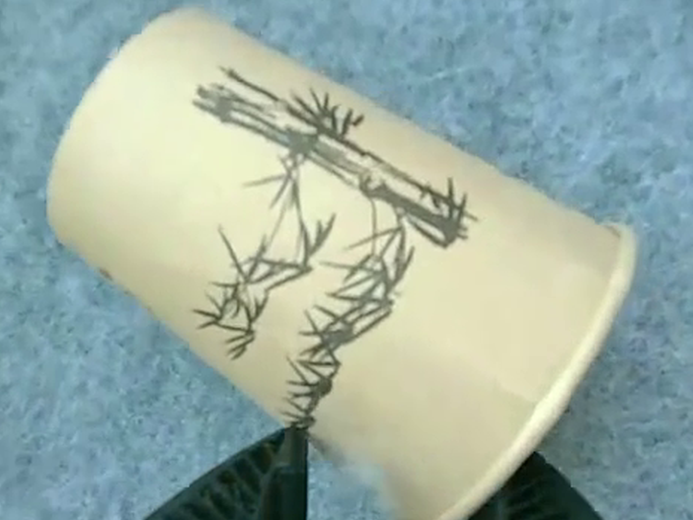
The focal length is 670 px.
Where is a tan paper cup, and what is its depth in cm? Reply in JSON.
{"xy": [389, 291], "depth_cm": 10.4}
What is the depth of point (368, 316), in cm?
10.5
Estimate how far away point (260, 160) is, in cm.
10.8
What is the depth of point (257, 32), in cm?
15.4
